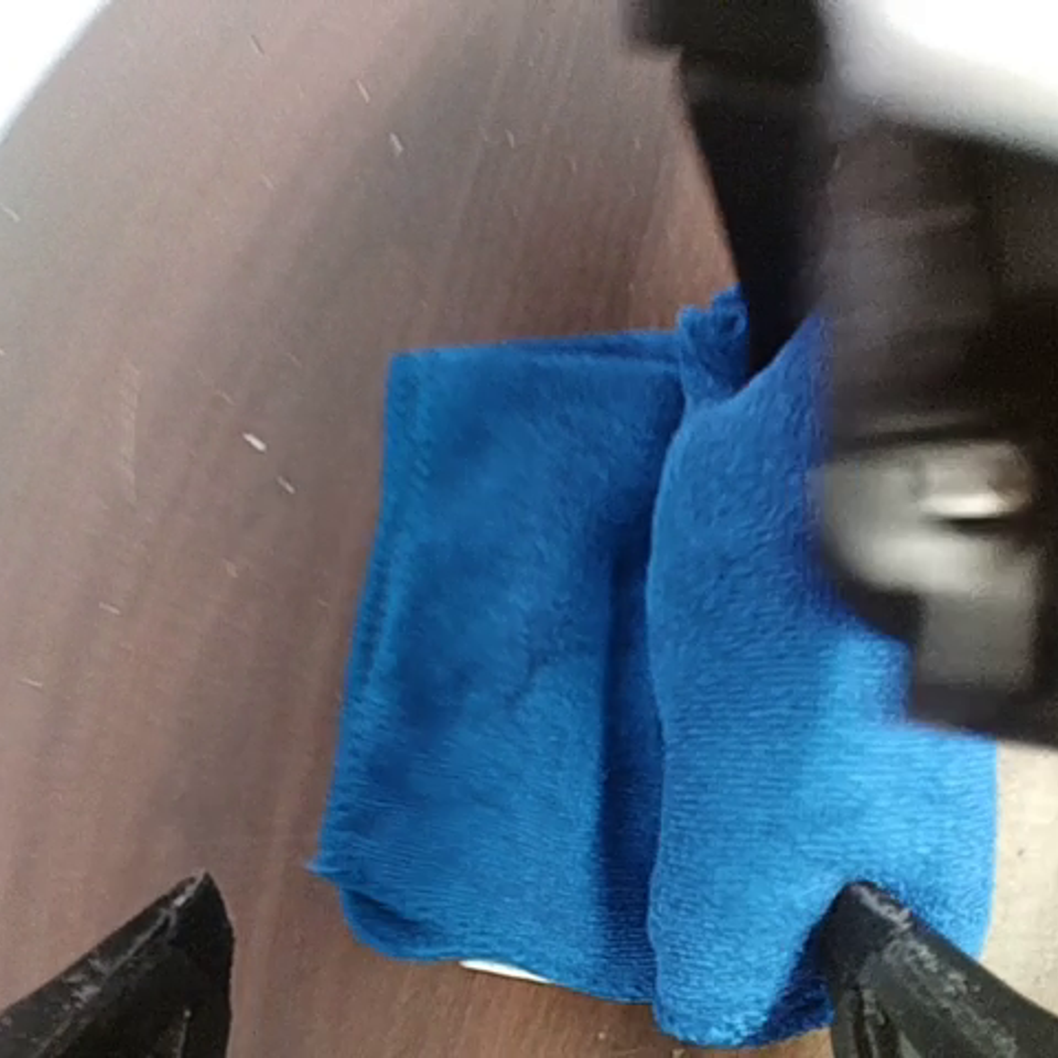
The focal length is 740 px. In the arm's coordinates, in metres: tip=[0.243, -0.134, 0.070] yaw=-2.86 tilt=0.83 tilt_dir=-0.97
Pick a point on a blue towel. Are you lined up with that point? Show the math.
Blue towel: at (627, 754)
Going straight down, the gripper lands at: (603, 899)
Gap right in the picture ≈ 0.005 m
Gap up in the picture ≈ 0.029 m
Picture right, in the arm's axes = (cos(yaw), sin(yaw)) = (cos(-2.86), sin(-2.86)) = (-0.961, -0.278)
Picture up, in the arm's axes = (-sin(yaw), cos(yaw)) = (0.278, -0.961)
Move = gap right · picture right + gap up · picture up = 0.005 · (-0.961, -0.278) + 0.029 · (0.278, -0.961) = (0.003, -0.029) m
Target = tip + move = (0.243, -0.134) + (0.003, -0.029) = (0.246, -0.163) m
Length of the move = √(0.003² + (-0.029)²) = 0.029 m
Lined up (within 0.02 m)? 0.029 ≥ 0.02, so no
